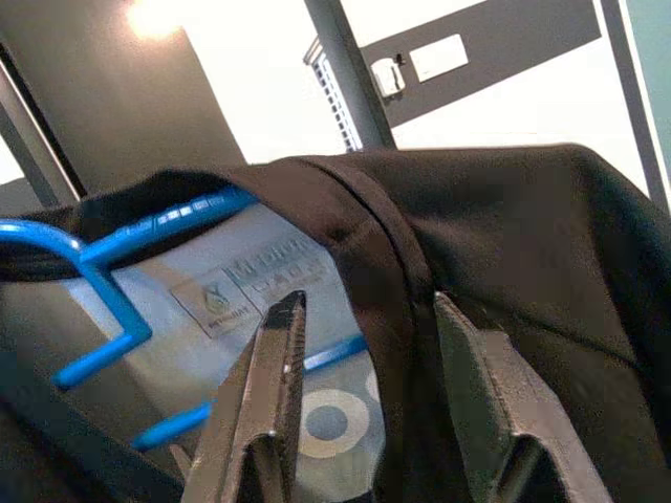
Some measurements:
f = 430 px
1. Which one's further back, the surface at column 576, row 463 or the surface at column 159, row 268?
The farther one is the surface at column 159, row 268.
2. The folded shoulder fabric near column 404, row 274 is less than 10 inches from camera, true? Reply YES or NO.
YES
3. Say the depth of the surface at column 346, row 340. Measure in inches.
Its depth is about 5.0 inches.
4. How far from the surface at column 407, row 35 is the folded shoulder fabric near column 404, row 274? Measure in inches.
I get 40.8 inches.
